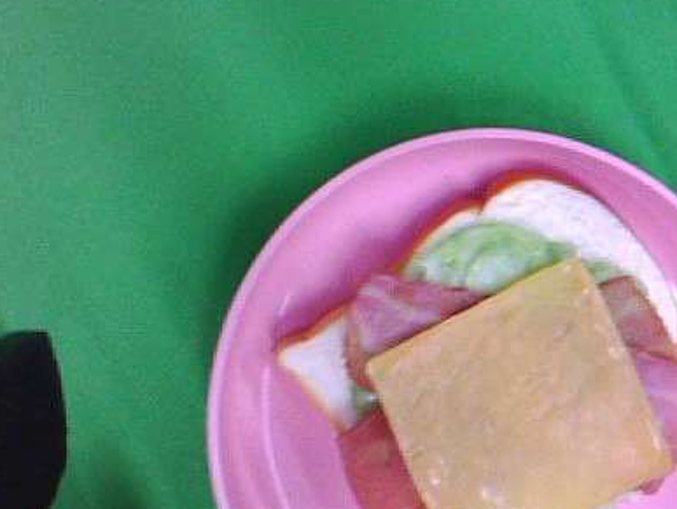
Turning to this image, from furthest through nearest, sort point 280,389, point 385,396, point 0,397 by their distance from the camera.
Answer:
point 280,389 → point 385,396 → point 0,397

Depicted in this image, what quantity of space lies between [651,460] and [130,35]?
246mm

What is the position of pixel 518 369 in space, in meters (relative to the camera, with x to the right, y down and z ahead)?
(0.063, 0.040, 0.305)

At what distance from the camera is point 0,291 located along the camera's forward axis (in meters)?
0.328

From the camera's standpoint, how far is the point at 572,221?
0.315m

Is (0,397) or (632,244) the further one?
(632,244)

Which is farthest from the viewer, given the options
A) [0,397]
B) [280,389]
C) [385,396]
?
[280,389]

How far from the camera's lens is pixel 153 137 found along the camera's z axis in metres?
0.331

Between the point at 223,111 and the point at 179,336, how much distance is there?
86 mm

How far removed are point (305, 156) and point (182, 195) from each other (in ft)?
0.158

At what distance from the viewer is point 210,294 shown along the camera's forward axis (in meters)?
0.332

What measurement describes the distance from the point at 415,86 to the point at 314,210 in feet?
0.234

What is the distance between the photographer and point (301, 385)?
329mm

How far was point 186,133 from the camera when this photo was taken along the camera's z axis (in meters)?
0.332

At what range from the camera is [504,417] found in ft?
0.998

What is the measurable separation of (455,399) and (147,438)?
11.4 cm

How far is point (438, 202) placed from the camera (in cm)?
33.0

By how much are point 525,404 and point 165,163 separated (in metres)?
0.159

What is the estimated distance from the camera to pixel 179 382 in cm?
33.2

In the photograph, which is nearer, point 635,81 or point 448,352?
point 448,352

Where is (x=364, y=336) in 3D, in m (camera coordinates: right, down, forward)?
(0.009, 0.028, 0.304)

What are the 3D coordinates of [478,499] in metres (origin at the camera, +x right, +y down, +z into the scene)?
(0.048, 0.083, 0.304)

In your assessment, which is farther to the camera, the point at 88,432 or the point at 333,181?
the point at 88,432
